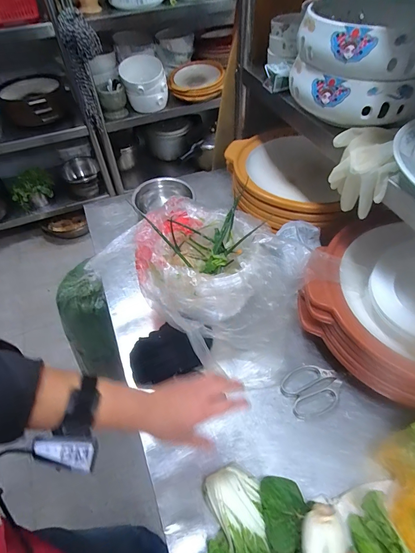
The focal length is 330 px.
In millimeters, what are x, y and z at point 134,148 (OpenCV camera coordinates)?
(-466, -824, 2096)

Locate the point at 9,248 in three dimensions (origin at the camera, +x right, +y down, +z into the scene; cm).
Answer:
(-123.2, -17.6, 202.6)

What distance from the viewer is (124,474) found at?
1261 millimetres

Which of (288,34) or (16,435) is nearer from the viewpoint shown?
(16,435)

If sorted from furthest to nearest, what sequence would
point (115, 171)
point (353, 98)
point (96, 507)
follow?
point (115, 171), point (96, 507), point (353, 98)

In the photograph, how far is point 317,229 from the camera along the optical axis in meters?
0.744

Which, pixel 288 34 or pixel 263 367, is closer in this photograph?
pixel 263 367

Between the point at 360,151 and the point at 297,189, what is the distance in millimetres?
306

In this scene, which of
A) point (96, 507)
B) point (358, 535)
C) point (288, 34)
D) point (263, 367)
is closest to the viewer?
point (358, 535)

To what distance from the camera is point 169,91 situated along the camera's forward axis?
1.776 m

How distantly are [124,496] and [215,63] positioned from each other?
212.9cm

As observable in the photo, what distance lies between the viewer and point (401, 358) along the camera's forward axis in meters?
0.546

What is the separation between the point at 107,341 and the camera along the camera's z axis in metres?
1.068

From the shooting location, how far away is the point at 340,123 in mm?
582

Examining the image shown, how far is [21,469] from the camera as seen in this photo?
3.787 feet

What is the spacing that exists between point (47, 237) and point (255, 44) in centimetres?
176.3

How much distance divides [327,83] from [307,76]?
0.144 feet

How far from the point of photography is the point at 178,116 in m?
1.866

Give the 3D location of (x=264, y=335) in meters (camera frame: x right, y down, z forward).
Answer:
(0.115, 0.118, 0.653)

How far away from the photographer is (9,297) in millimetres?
1898

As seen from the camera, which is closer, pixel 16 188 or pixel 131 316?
pixel 131 316

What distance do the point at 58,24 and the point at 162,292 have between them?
1325mm

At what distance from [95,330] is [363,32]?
98.1cm
